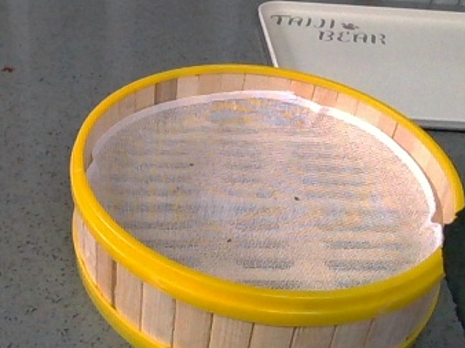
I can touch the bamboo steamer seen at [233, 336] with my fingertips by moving 0.023 metres to the right, 0.128 metres down and 0.081 metres forward.
